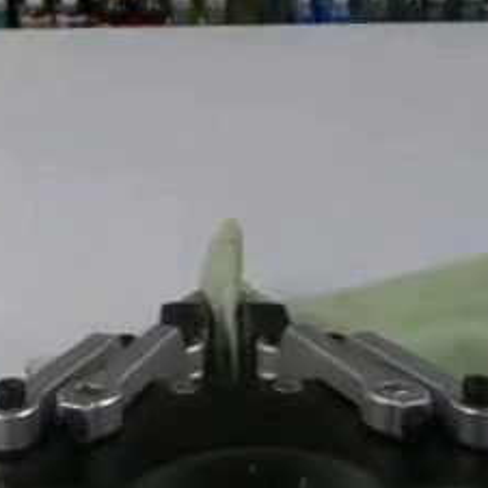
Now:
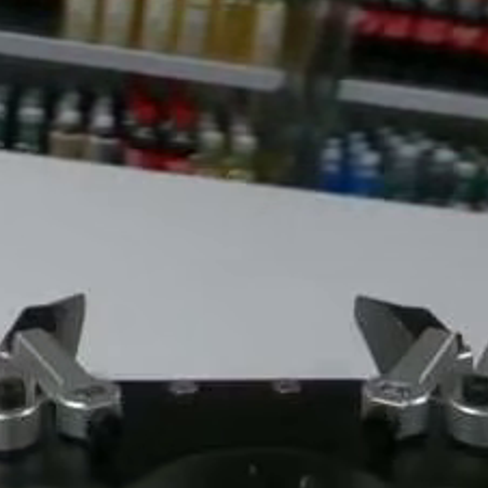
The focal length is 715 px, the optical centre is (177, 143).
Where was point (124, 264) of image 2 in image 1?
[109, 117]
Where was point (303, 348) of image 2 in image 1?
[291, 167]
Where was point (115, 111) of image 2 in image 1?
out of view
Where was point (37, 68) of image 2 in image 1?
out of view
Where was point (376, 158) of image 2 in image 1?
out of view
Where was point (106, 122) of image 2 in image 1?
out of view
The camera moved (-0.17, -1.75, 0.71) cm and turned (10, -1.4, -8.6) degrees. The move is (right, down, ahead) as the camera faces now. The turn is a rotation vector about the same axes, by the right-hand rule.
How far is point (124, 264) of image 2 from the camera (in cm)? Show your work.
Same point in image 1: (109, 117)
Lens distortion: small
With the camera's turn undone = (109, 117) rotated by (-10, 1.4, 8.6) degrees = (121, 233)
Shift in y = 233 - 264 = -31 px
Pixels from centre = 233 - 143 = 90 px
Depth = (focal length · move down - pixels from centre · move ahead) / shift = (715 · (-1.75) - 90 · 0.71) / (-31) = (-1251.25 - 63.9) / (-31) = -1315.15 / (-31) = 42.4 cm
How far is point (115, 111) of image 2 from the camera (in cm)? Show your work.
Same point in image 1: out of view, so can't triangulate
Depth by eye ≈ 149.0 cm
